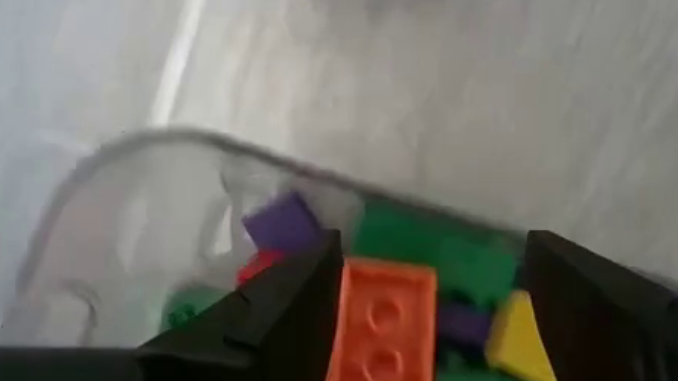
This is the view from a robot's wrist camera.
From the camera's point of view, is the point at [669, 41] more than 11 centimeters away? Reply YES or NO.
YES
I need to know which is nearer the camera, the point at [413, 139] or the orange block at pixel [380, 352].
the orange block at pixel [380, 352]
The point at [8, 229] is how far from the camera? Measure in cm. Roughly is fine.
~22 centimeters
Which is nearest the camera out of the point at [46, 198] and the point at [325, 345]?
the point at [325, 345]
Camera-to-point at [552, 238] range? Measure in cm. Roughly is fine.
~10 centimeters
